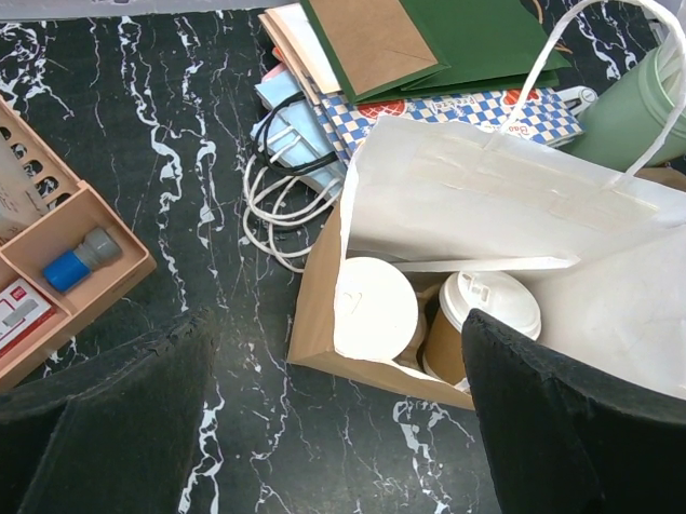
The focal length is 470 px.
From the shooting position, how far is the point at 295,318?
0.449m

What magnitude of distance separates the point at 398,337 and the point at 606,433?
0.300 metres

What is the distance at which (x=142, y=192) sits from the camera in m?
0.479

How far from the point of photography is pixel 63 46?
19.90 inches

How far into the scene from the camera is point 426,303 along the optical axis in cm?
45.6

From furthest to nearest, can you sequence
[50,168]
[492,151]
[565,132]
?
[565,132], [50,168], [492,151]

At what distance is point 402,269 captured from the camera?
43.7 centimetres

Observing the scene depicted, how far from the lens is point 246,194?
46.3 cm

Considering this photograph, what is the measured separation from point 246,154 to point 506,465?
18.01 inches

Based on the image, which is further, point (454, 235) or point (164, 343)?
point (454, 235)

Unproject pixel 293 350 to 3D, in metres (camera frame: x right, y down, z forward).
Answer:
(-0.044, 0.083, 0.413)

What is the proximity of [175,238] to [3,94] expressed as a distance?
0.234 metres

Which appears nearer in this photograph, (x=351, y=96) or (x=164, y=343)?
(x=164, y=343)

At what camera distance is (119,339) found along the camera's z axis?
1.436ft

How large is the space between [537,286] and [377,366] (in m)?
0.258

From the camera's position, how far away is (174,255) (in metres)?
0.468

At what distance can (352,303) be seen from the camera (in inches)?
14.48

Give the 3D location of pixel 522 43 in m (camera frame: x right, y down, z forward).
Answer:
(0.205, -0.243, 0.530)

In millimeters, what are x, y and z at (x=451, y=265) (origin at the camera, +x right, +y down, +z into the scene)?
(95, 7, 411)

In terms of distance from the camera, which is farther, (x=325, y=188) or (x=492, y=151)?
(x=325, y=188)

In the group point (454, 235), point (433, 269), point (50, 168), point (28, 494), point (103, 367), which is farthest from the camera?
point (50, 168)

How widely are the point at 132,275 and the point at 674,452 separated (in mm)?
442

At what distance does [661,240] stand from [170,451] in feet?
1.034
